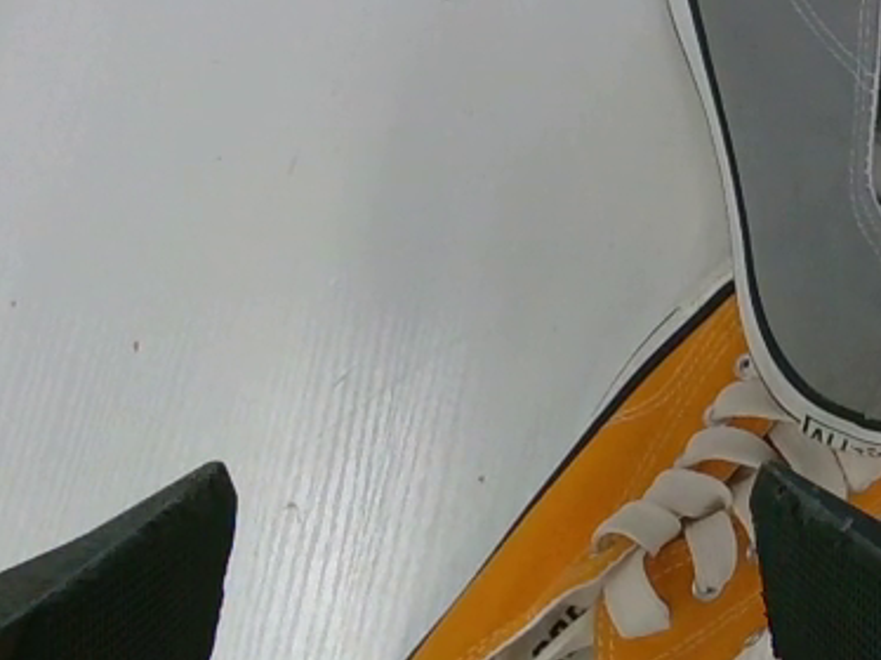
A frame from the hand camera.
A cursor meant for the grey shoe at pixel (863, 81) was placed on the orange shoe at pixel (615, 599) by mistake. Which direction, as seen in this photo, corrects it: right or left?
Right
To slide the grey shoe at pixel (863, 81) away from the orange shoe at pixel (615, 599), which way should I push it, right or left, from the camera's view?
Right
In OpenGL-style texture coordinates with v = 0 at the bottom of the image, which has the greater v, the orange shoe at pixel (615, 599) or the grey shoe at pixel (863, 81)?
The grey shoe
